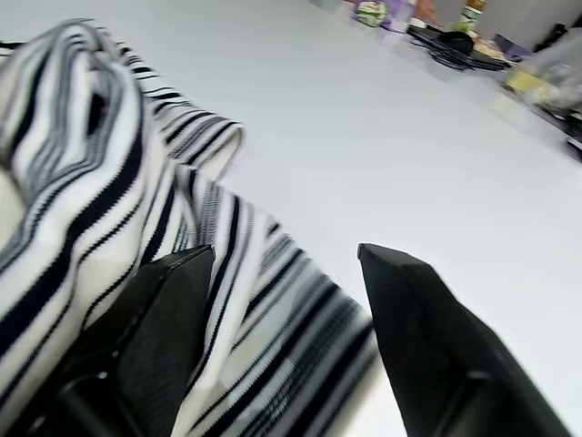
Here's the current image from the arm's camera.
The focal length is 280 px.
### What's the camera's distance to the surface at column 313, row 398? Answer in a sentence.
The estimated depth of the surface at column 313, row 398 from the camera is 8.9 cm.

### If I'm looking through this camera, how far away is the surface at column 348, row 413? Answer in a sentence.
The surface at column 348, row 413 lies at roughly 8.8 cm from the camera.

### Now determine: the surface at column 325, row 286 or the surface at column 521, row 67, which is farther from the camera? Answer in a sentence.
Between the surface at column 325, row 286 and the surface at column 521, row 67, the one lying at greater depth is the surface at column 521, row 67.

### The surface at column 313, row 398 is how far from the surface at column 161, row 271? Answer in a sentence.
As the crow flies, the surface at column 161, row 271 to the surface at column 313, row 398 is 6.2 cm.

